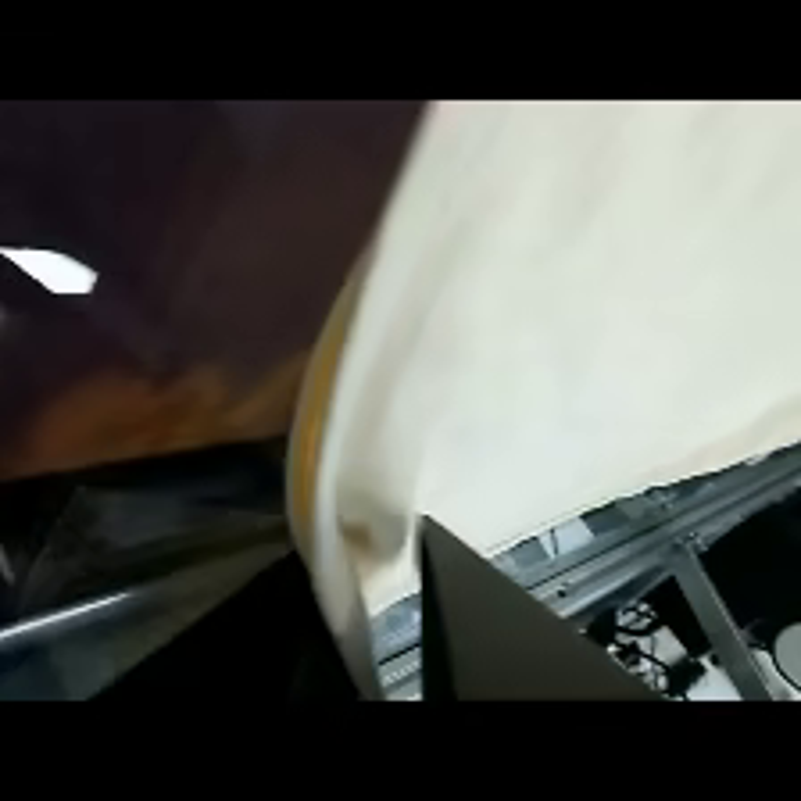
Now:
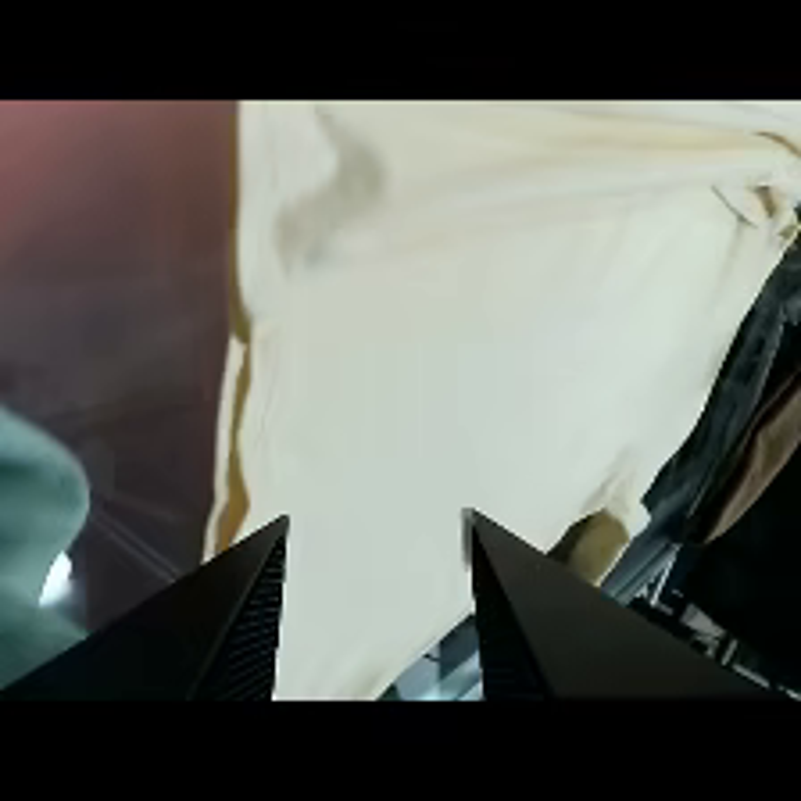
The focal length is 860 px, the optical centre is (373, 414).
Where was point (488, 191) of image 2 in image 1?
out of view
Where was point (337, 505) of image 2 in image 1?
out of view
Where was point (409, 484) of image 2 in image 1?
out of view
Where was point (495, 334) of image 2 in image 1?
out of view
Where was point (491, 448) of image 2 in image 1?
out of view
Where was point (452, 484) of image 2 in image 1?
out of view
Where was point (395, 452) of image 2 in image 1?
out of view
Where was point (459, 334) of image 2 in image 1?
out of view
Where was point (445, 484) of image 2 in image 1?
out of view
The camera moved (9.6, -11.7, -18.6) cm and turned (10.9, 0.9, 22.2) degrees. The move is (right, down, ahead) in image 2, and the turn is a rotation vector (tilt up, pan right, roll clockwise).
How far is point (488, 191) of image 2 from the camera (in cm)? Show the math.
Match in image 1: out of view, so can't triangulate
Depth ≈ 33.3 cm
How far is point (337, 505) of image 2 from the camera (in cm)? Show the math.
Match in image 1: out of view, so can't triangulate
Depth ≈ 35.2 cm
